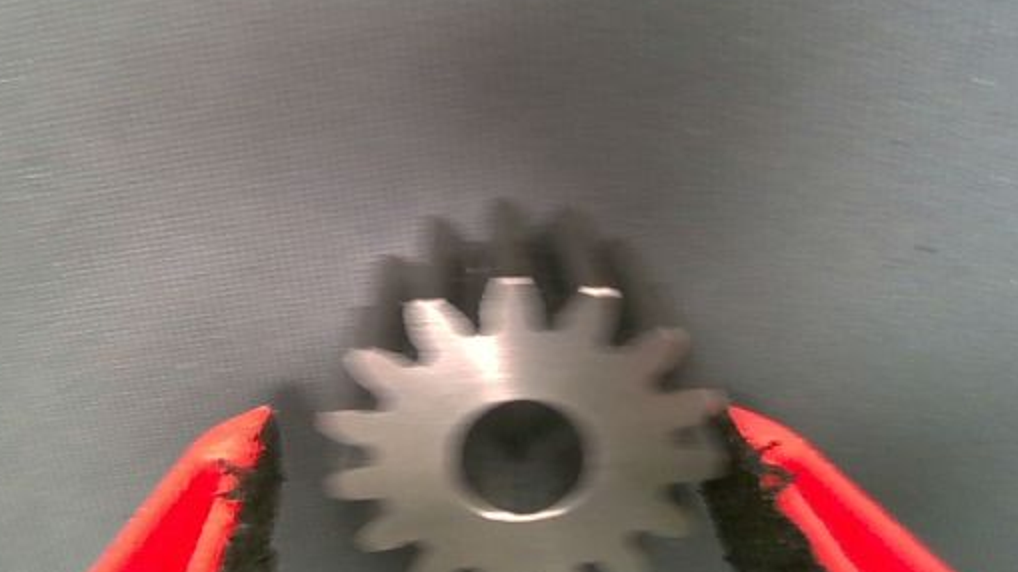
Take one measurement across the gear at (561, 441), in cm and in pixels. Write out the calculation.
Physical size ≈ 4.1 cm
Edges: (339, 441), (711, 441)
Apparent size = 711 − 339 = 372 px
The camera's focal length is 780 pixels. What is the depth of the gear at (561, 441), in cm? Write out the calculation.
Distance from the camera = focal length × physical size / apparent size = 780 × 4.1 / 372 = 8.6 cm
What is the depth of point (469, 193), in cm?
9.6
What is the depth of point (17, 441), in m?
0.112
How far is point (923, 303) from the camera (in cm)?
10.0
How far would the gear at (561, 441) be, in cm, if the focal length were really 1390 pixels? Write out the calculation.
Distance from the camera = focal length × physical size / apparent size = 1390 × 4.1 / 372 = 15.3 cm
